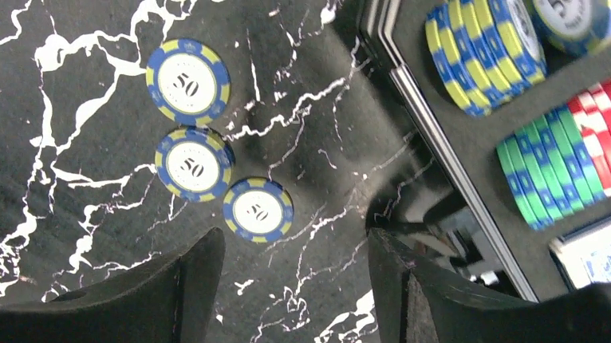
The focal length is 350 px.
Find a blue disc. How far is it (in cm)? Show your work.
Pixel: (195, 155)
Endpoints: (154, 159), (231, 169)
Span in the image = sqrt((231 - 154)^2 + (169 - 159)^2) = 78 px
True span: about 4.0 cm
Depth = focal length * true span / span in the image = 350 * 4.0 / 78 = 17.9 cm
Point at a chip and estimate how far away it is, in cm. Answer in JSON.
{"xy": [187, 75], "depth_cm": 16.2}
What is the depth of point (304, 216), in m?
0.198
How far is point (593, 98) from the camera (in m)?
0.110
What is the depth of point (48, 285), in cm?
22.8
